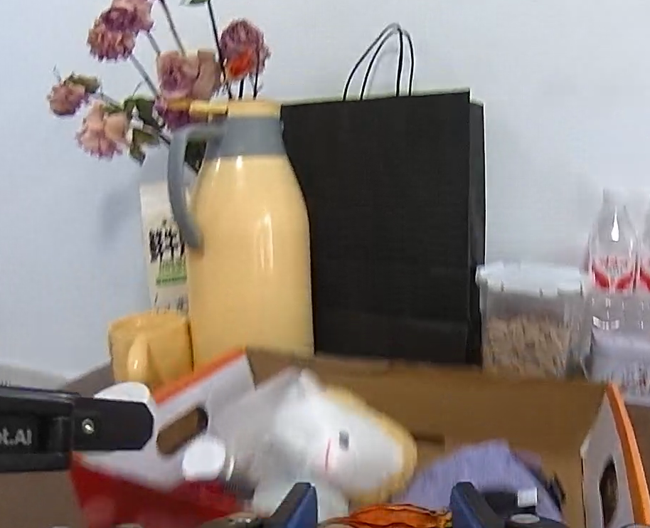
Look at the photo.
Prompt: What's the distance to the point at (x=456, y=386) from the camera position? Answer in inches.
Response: ~16.1 in

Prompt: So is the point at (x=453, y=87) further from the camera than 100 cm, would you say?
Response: nope

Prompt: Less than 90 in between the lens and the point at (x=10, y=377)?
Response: yep

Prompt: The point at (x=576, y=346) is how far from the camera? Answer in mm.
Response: ~530 mm

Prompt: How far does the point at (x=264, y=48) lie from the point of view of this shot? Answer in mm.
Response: ~583 mm

